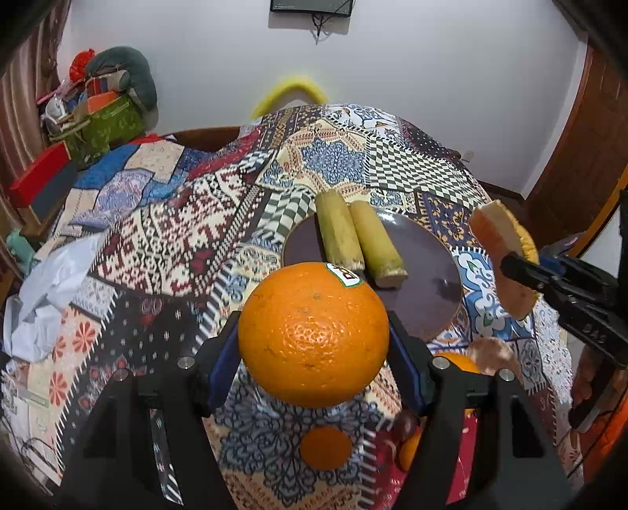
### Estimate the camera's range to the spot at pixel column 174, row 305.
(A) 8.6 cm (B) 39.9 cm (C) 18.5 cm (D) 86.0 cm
C

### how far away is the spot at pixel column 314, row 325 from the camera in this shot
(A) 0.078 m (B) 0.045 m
A

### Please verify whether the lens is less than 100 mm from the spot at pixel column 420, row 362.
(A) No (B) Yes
B

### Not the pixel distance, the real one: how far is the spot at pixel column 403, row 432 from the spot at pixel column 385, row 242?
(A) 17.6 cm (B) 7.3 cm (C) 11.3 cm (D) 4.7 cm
A

